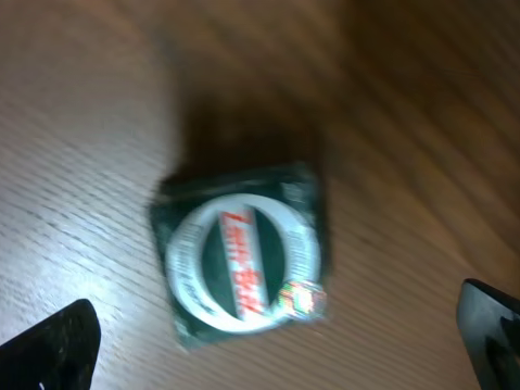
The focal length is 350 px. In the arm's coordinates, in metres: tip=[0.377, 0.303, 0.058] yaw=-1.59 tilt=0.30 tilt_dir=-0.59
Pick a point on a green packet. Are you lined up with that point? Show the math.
Green packet: pixel (240, 222)
Going straight down, the gripper lands at: (250, 270)
Error right in the image ≈ -0.003 m
Error up in the image ≈ 0.019 m
Image right, in the arm's axes = (cos(yaw), sin(yaw)) = (cos(-1.59), sin(-1.59)) = (-0.019, -1.000)
Image up, in the arm's axes = (-sin(yaw), cos(yaw)) = (1.000, -0.019)
Move = error right × image right + error up × image up = -0.003 × (-0.019, -1.000) + 0.019 × (1.000, -0.019) = (0.019, 0.003) m
Target = tip + move = (0.377, 0.303) + (0.019, 0.003) = (0.396, 0.306) m
Length of the move = √(0.019² + 0.003²) = 0.019 m
Lined up (within 0.02 m)? 0.019 < 0.02, so yes
